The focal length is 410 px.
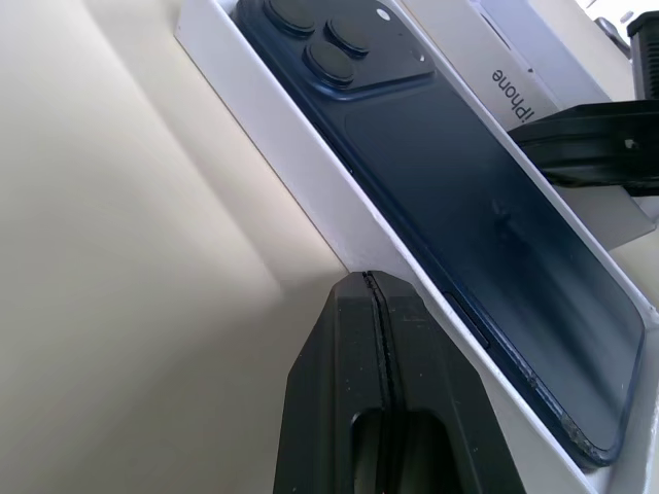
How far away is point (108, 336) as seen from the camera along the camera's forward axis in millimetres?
78

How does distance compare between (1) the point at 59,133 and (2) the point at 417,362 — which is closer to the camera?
(2) the point at 417,362

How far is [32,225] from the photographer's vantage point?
3.18 inches

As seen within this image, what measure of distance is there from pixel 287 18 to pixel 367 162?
47mm

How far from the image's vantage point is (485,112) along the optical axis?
15.4cm

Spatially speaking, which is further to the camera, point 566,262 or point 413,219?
point 566,262

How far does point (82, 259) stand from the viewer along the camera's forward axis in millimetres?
82

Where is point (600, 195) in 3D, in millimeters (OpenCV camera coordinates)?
(124, -25, 184)

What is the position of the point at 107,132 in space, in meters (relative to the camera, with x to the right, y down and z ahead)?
(-0.055, -0.029, 0.099)

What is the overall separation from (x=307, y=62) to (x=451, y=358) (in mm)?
83

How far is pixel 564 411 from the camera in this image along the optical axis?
94 mm

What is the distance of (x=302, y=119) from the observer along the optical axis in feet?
0.319

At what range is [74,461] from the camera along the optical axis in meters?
0.068

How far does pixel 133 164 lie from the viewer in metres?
0.098

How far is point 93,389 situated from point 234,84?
0.081 meters

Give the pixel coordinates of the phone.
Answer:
[453,176]

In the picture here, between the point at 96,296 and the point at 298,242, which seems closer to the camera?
the point at 96,296

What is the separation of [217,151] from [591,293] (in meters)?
0.123
